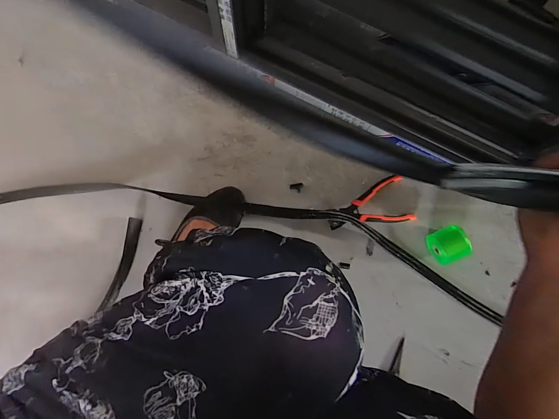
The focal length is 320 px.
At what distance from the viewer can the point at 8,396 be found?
0.990 ft

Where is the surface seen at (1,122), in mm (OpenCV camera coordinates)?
(-590, -185, 676)

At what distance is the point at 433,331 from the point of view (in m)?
0.616

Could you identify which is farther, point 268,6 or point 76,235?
point 76,235

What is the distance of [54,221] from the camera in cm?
65.5

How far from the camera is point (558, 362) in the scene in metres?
0.272

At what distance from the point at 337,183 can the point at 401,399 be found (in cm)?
43.6

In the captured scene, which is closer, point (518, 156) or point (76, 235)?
point (518, 156)

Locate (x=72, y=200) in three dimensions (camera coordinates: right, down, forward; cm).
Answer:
(-42.4, -1.9, 65.1)

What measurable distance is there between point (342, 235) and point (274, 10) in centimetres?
44.1

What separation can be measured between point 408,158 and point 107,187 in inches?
23.73

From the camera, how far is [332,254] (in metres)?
0.633

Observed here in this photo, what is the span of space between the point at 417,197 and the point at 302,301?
0.502m

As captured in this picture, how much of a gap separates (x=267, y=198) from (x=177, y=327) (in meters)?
0.444

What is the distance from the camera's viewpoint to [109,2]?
63.9cm

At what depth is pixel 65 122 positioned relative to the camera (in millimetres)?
669

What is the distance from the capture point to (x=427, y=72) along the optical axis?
24.15 inches

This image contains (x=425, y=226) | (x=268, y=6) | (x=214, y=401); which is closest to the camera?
(x=214, y=401)

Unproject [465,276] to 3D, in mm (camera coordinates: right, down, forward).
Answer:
(350, 127, 600)

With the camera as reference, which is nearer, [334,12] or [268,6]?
[268,6]

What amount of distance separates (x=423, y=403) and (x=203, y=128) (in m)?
0.575

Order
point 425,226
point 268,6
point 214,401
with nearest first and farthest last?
point 214,401 → point 268,6 → point 425,226

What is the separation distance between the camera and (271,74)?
628 mm
